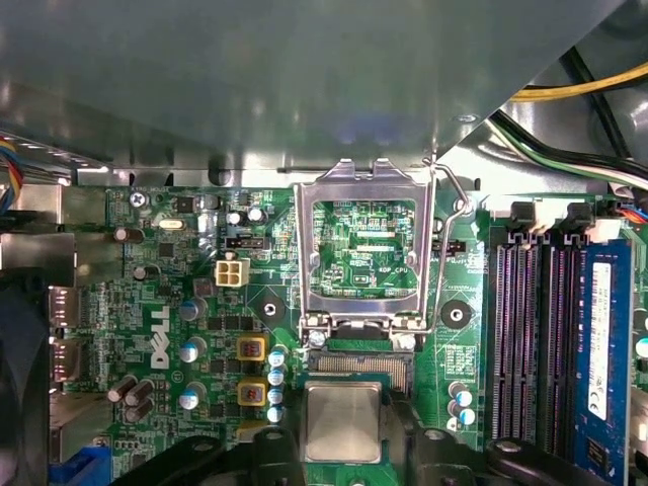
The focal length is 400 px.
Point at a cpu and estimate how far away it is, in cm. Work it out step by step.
Position in the image: (343, 419)
Endpoints: (342, 382), (342, 462)
Size in pixels = 462 - 382 = 80 px
Physical size ~ 3.2 cm
Depth = focal length * physical size / size in pixels = 400 * 3.2 / 80 = 16.0 cm
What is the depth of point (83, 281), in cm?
14.3
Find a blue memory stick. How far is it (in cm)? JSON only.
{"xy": [604, 345], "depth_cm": 13.6}
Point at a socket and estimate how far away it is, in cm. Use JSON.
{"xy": [356, 362], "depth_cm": 16.1}
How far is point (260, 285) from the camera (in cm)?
16.6
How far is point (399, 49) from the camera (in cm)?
6.1
